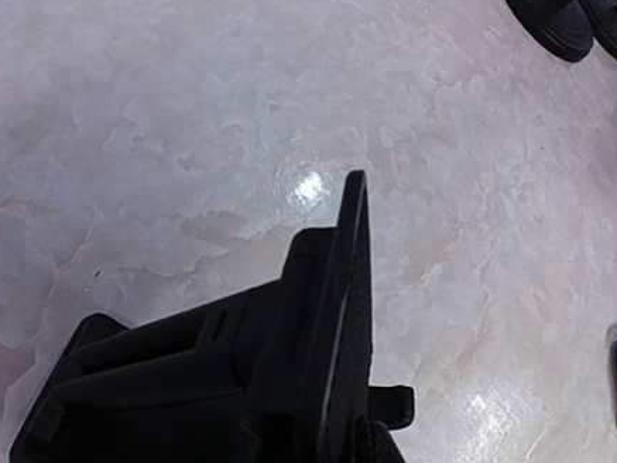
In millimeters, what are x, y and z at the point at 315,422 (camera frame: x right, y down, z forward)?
(1, 29, 73)

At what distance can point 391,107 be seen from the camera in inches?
10.71

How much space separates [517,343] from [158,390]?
0.705ft

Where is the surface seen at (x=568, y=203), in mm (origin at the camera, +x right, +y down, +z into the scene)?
(179, -17, 313)

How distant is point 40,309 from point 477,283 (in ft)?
0.693

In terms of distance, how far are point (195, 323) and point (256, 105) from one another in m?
0.154

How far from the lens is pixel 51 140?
7.48 inches

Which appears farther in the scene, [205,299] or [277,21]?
[277,21]

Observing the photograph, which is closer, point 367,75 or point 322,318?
point 322,318

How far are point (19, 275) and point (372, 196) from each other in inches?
6.53

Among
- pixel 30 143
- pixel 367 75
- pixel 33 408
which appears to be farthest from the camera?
pixel 367 75

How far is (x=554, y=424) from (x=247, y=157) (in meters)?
0.224

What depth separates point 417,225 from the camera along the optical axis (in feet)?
0.829

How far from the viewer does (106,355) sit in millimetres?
122

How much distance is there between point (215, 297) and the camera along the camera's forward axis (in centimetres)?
20.0

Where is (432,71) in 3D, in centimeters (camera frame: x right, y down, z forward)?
(7.8, -10.0, 29.6)

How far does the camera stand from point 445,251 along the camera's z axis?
255 millimetres

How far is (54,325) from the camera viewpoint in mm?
170

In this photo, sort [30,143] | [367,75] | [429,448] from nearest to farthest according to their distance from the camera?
[30,143]
[429,448]
[367,75]

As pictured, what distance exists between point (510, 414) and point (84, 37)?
0.287 m

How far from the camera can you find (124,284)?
186mm

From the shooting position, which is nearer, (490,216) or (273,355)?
(273,355)

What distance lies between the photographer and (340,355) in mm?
84
